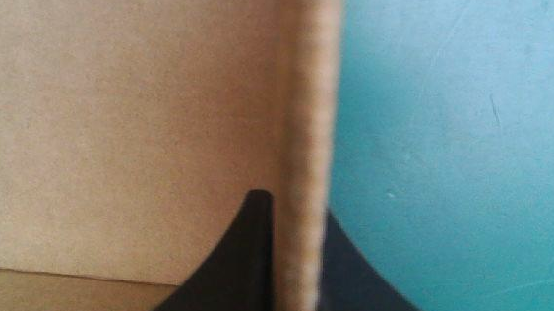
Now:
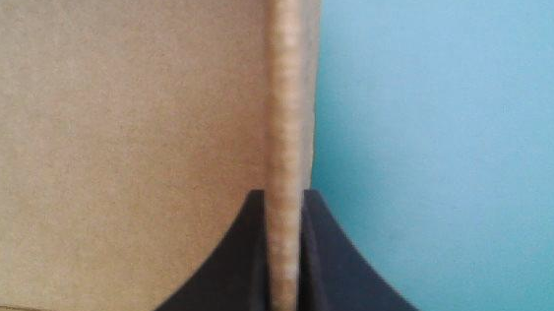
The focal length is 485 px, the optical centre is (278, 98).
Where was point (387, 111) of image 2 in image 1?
out of view
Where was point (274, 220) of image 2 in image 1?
moved
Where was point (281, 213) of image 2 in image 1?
moved
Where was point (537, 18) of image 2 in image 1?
out of view
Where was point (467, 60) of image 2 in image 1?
out of view
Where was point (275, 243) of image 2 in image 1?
moved
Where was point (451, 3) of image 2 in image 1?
out of view
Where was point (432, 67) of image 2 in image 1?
out of view
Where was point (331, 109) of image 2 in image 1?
out of view
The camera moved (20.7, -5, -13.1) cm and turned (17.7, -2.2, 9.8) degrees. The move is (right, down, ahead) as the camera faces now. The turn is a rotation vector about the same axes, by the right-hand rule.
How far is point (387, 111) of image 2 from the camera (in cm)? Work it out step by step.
In image 1: out of view, so can't triangulate
Depth by eye ≈ 28.2 cm
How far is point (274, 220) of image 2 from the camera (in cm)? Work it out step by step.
In image 1: it moved, so can't triangulate
Depth by eye ≈ 8.4 cm
